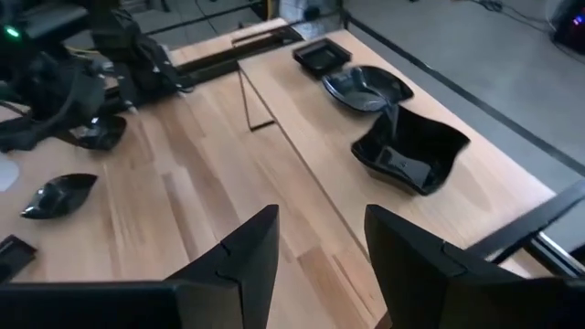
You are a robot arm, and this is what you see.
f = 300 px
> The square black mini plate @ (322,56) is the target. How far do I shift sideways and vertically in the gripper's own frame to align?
0.9 inches to the right; 2.1 inches up
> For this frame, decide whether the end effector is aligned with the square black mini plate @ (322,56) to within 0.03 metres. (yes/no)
no
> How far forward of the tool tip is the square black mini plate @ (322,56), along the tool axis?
roughly 14.1 inches
